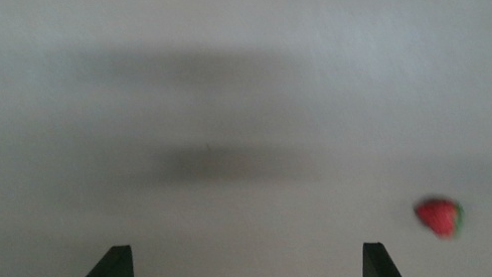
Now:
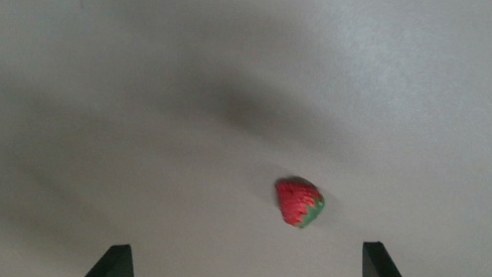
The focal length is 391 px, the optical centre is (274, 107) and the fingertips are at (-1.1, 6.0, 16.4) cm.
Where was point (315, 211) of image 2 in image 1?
[459, 218]
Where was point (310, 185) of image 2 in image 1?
[443, 198]
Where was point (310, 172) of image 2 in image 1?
[437, 188]
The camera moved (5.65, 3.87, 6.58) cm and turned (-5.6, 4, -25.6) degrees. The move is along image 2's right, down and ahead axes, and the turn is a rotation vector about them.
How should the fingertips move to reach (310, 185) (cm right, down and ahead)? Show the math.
In image 1: (443, 198)
Lens distortion: small
Corrected for the turn = (443, 198) rotated by (5.6, -4, 25.6) degrees = (364, 213)
Parallax in x = 364 - 310 = 54 px
Pixels from centre = 364 - 274 = 90 px
Depth = (focal length · move right - pixels from centre · move ahead) / parallax = (391 · 5.65 - 90 · 6.58) / 54 = (2209.15 - 592.2) / 54 = 1616.95 / 54 = 29.9 cm
Right of the camera = (x - centre x) · depth / focal length = (310 - 274) · 29.9 / 391 = 2.8 cm
Down from the camera = (y - centre y) · depth / focal length = (185 - 107) · 29.9 / 391 = 6.0 cm
Offset = (right, down, depth) - fingertips = (2.8, 6.0, 29.9) - (-1.1, 6.0, 16.4) = (3.9, 0.0, 13.5) cm
Would the fingertips close on that exact spot? no
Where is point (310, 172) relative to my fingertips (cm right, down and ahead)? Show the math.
In image 1: (437, 188)
Lens distortion: small
Corrected for the turn = (437, 188) rotated by (5.6, -4, 25.6) degrees = (363, 202)
Parallax in x = 363 - 310 = 53 px
Pixels from centre = 363 - 274 = 89 px
Depth = (focal length · move right - pixels from centre · move ahead) / parallax = (391 · 5.65 - 89 · 6.58) / 53 = (2209.15 - 585.62) / 53 = 1623.53 / 53 = 30.6 cm
Right of the camera = (x - centre x) · depth / focal length = (310 - 274) · 30.6 / 391 = 2.8 cm
Down from the camera = (y - centre y) · depth / focal length = (172 - 107) · 30.6 / 391 = 5.1 cm
Offset = (right, down, depth) - fingertips = (2.8, 5.1, 30.6) - (-1.1, 6.0, 16.4) = (3.9, -0.9, 14.2) cm
Would the fingertips close on that exact spot? no
